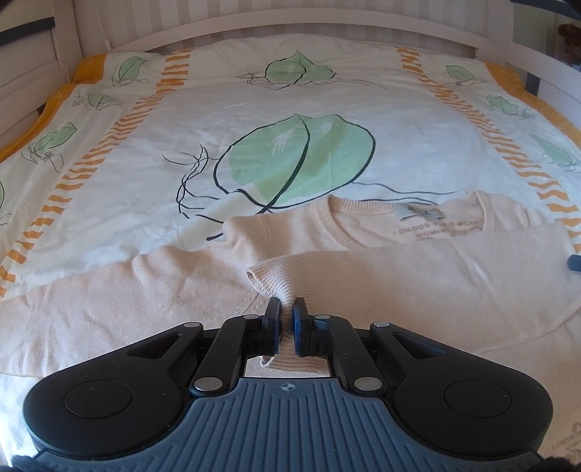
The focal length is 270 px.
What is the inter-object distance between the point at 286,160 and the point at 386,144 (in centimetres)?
15.4

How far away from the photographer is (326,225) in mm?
255

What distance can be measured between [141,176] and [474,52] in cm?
139.9

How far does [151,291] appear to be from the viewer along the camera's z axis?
213mm

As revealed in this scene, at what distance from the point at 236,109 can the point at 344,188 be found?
0.370 meters

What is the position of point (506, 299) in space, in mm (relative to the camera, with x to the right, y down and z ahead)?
(188, 49, 172)

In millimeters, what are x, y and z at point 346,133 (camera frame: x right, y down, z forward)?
(93, -172, 395)

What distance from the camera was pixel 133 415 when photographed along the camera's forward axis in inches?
1.73

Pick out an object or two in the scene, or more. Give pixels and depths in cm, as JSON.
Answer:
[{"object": "cream knit sweater", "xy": [399, 283], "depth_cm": 19.6}, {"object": "white quilt", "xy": [181, 120], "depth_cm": 51.4}, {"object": "white slatted rail", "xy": [290, 21], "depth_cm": 77.0}]

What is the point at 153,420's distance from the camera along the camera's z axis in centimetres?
4.4

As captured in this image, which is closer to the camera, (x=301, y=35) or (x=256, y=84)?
(x=256, y=84)

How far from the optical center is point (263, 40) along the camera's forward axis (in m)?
0.745

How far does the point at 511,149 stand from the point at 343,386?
0.588 meters

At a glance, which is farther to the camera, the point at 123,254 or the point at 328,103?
the point at 328,103

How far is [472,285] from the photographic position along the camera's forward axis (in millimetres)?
186

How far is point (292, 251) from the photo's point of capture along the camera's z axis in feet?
0.780

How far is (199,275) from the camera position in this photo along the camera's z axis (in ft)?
0.727

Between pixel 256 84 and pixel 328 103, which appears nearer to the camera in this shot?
pixel 328 103
